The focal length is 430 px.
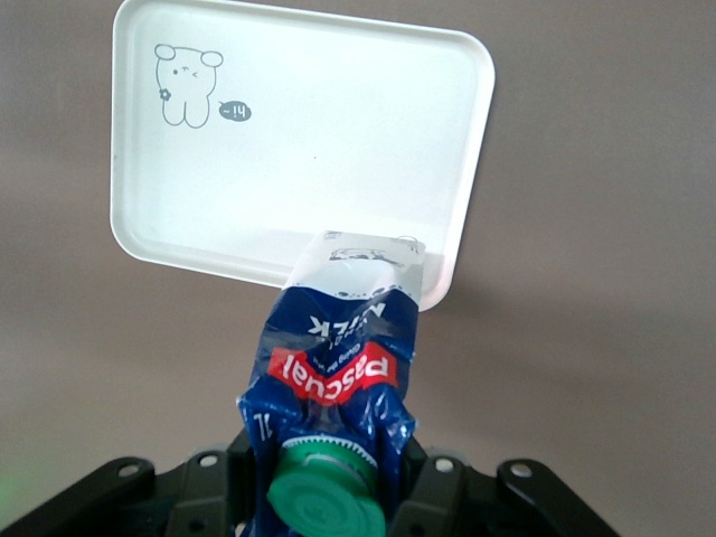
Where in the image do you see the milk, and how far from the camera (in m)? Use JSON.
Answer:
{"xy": [335, 391], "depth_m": 0.125}

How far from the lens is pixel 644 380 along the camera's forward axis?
0.365m

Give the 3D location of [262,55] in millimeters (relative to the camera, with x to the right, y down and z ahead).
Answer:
(-81, -177, 355)

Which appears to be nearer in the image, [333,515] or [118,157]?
[333,515]

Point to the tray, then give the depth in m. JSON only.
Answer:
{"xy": [301, 145], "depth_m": 0.367}

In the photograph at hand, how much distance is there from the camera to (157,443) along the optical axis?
455mm

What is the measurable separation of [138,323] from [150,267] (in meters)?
0.061

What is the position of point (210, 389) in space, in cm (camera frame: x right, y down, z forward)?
(-15.0, 12.0, 43.1)

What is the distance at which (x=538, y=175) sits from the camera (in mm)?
343

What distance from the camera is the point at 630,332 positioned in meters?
0.358

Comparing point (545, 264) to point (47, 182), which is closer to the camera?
point (545, 264)

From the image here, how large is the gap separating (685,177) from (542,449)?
25.7 centimetres

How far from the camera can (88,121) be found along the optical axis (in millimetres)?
390

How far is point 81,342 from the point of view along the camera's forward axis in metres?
0.443

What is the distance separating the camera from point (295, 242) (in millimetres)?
386

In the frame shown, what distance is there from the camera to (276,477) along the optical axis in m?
0.112

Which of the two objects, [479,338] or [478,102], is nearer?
[478,102]

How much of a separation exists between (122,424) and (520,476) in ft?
1.546

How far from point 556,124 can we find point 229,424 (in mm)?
405
